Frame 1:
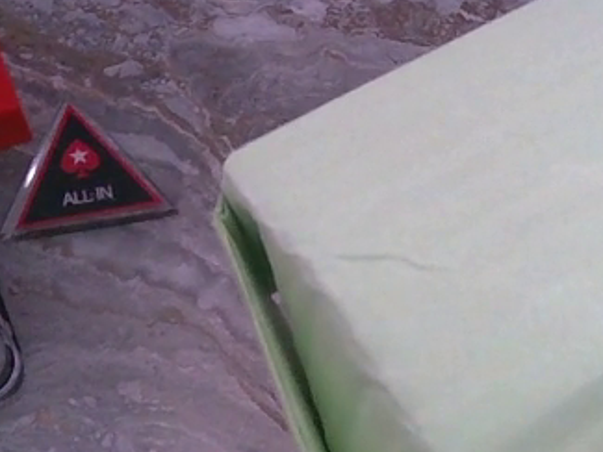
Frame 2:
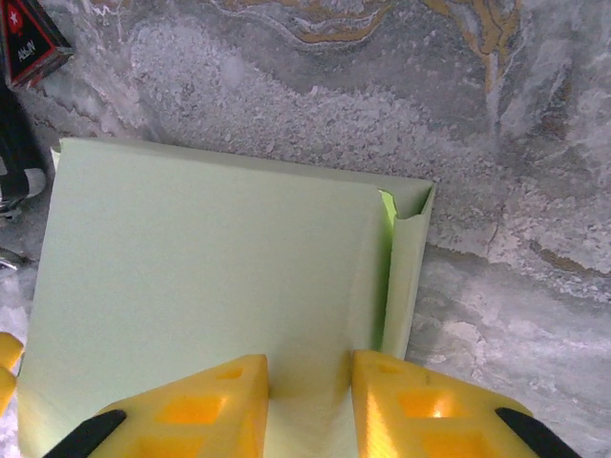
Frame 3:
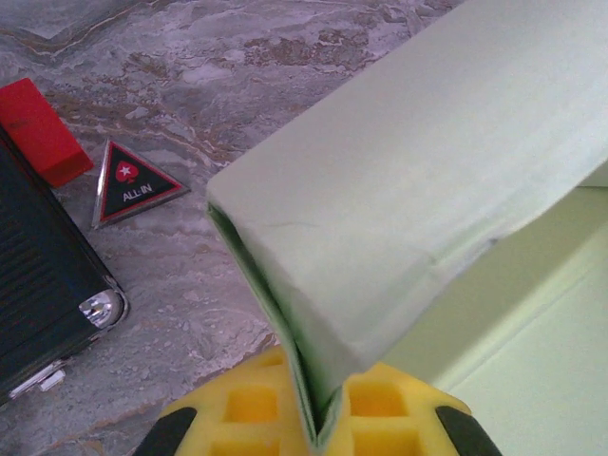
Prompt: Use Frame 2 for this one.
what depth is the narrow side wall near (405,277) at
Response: About 111 millimetres.

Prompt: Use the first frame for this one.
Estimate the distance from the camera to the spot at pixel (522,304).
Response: 64 millimetres from the camera.

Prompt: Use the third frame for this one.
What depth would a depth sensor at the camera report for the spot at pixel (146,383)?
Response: That's 244 millimetres.

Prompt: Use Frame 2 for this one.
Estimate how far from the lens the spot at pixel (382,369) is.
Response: 81 millimetres, roughly.

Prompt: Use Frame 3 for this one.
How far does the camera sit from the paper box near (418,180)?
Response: 56 millimetres from the camera.

